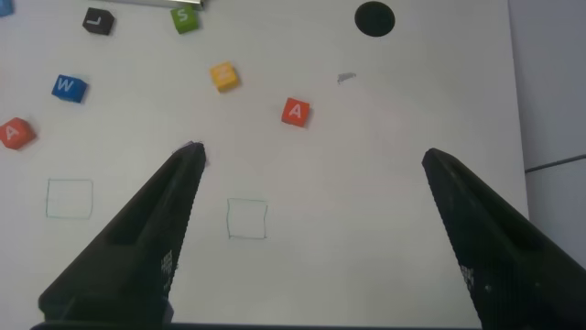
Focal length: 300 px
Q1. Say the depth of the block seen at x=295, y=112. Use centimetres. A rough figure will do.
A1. Around 39 centimetres.

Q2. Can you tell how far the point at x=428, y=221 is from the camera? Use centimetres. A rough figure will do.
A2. Its depth is about 38 centimetres.

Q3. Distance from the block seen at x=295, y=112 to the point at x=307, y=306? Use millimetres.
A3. Around 242 millimetres, point to point.

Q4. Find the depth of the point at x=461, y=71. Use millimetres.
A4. It's roughly 420 millimetres from the lens.

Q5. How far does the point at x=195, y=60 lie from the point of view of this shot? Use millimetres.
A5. It's about 416 millimetres away.

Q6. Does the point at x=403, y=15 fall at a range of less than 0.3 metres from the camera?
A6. No.

